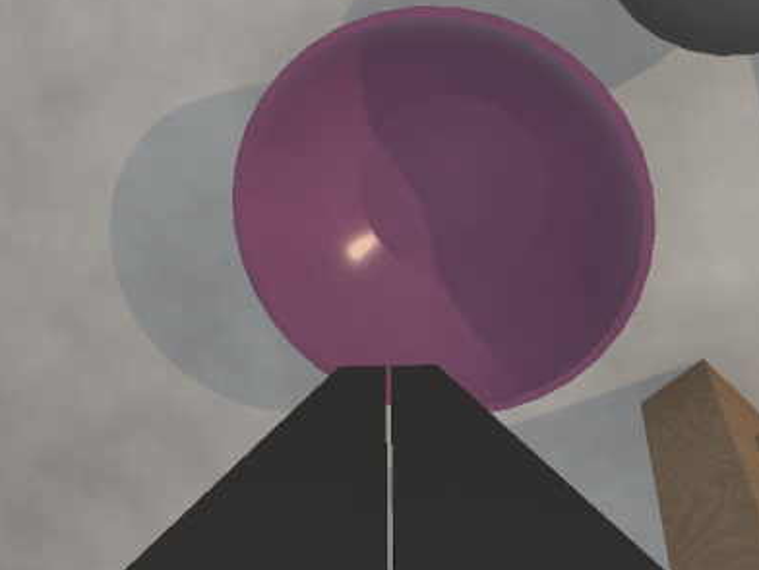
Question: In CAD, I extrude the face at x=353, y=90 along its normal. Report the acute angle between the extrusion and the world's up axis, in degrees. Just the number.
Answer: 53

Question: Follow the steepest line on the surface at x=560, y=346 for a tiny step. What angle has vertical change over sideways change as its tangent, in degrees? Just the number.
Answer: 71

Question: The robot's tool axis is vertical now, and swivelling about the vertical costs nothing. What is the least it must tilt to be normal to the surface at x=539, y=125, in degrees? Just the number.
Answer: 40

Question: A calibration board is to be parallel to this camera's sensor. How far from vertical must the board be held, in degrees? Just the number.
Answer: 63

